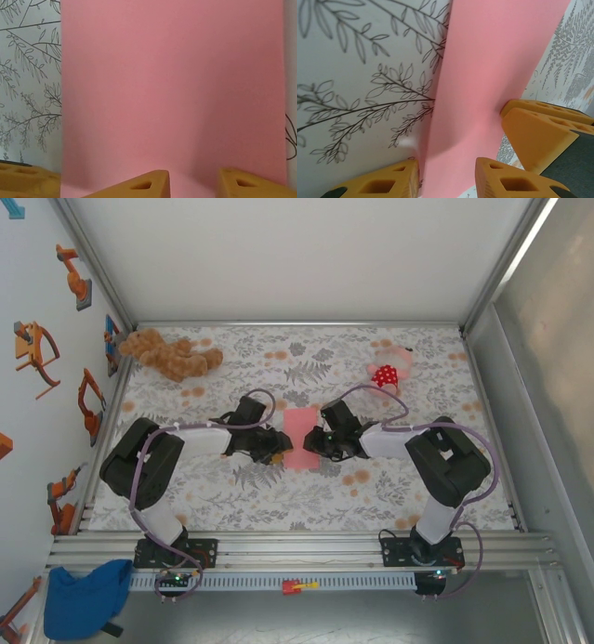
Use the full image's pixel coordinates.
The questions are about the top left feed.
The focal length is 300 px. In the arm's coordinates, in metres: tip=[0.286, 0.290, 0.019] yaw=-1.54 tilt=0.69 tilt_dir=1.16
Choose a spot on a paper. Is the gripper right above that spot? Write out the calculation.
Paper: at (170, 32)
Where the gripper would land: (203, 178)
Gap right in the image ≈ -0.013 m
Gap up in the image ≈ 0.047 m
Image right, in the arm's axes = (cos(yaw), sin(yaw)) = (cos(-1.54), sin(-1.54)) = (0.031, -1.000)
Image up, in the arm's axes = (-sin(yaw), cos(yaw)) = (1.000, 0.031)
Move = gap right * image right + gap up * image up = -0.013 * (0.031, -1.000) + 0.047 * (1.000, 0.031) = (0.047, 0.014) m
Goal = tip + move = (0.286, 0.290) + (0.047, 0.014) = (0.333, 0.304) m
Length of the move = sqrt(0.047^2 + 0.014^2) = 0.049 m
Lined up (within 0.02 m)? 0.049 >= 0.02, so no
